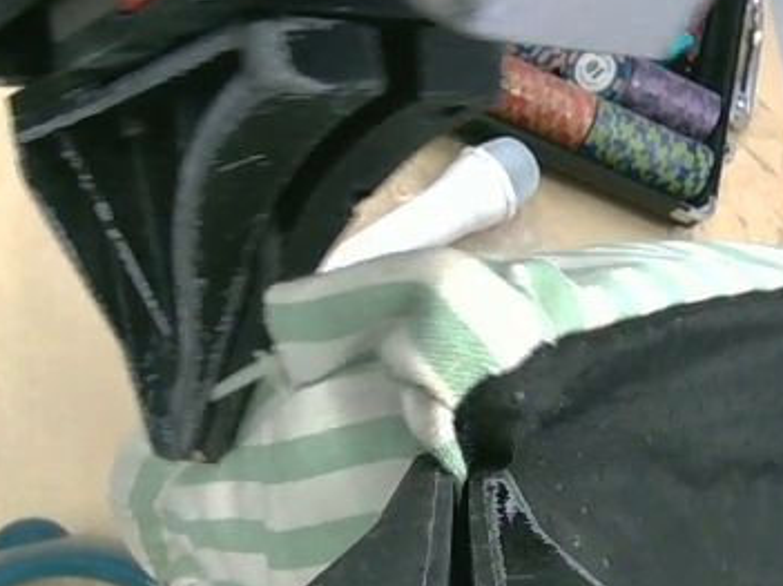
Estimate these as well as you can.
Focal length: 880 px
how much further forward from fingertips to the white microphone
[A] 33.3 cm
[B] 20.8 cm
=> [A] 33.3 cm
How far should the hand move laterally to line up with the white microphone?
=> 1.5 cm right
